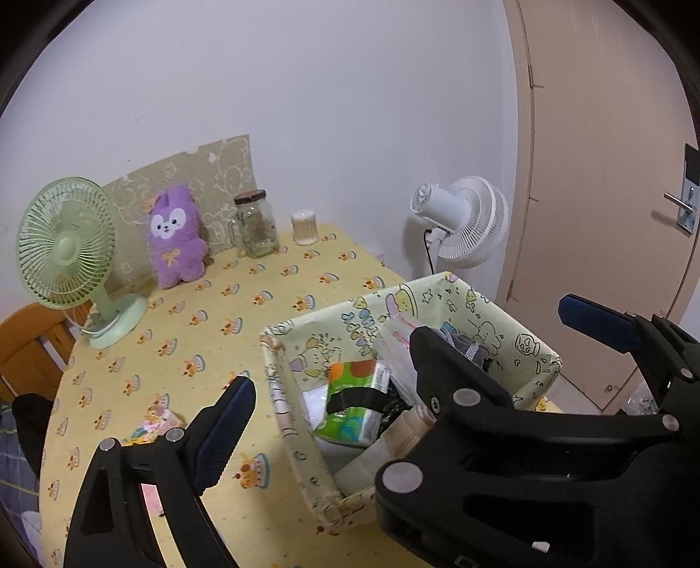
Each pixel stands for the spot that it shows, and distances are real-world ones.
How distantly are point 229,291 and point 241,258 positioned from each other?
0.138 meters

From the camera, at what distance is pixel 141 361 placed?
317 mm

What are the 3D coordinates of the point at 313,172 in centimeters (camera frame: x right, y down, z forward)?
(-10.1, -34.3, 63.1)

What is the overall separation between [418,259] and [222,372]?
2.628ft

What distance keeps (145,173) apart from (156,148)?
6.3 centimetres

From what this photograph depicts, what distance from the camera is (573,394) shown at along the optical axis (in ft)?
2.956

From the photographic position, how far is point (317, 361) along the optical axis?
0.793 ft

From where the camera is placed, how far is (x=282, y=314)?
387 mm

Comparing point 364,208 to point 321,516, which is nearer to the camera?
point 321,516

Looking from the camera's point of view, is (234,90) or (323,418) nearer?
(323,418)

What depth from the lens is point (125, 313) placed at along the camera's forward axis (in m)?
0.399

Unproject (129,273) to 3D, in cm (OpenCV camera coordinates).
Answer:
(-57.4, -8.2, 51.1)

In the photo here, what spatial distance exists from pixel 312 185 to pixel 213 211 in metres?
0.261

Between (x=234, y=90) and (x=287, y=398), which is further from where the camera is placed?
(x=234, y=90)

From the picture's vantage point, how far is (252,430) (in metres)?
0.237

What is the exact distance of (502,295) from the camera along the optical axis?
124.1cm

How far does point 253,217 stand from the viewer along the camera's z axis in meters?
0.511

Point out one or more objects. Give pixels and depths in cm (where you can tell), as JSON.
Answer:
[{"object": "cotton swab tub", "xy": [304, 227], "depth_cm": 57.2}, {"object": "glass jar", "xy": [255, 222]}, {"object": "green tissue pack", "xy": [352, 403], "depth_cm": 20.1}, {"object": "green desk fan", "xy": [71, 253]}, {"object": "fabric storage box", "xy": [302, 441], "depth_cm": 14.1}, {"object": "door", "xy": [612, 174]}]
